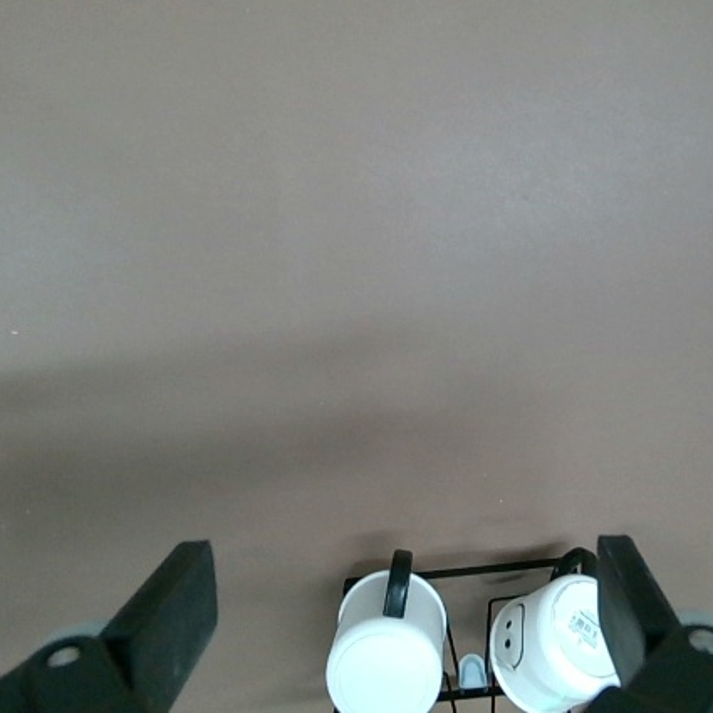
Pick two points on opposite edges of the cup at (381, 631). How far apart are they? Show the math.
Actual span: about 8.7 cm
Edges: (338, 631), (445, 631)
Span in the image = 445 - 338 = 107 px
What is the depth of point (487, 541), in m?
0.635
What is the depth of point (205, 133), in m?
0.582
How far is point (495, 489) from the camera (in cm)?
62.9
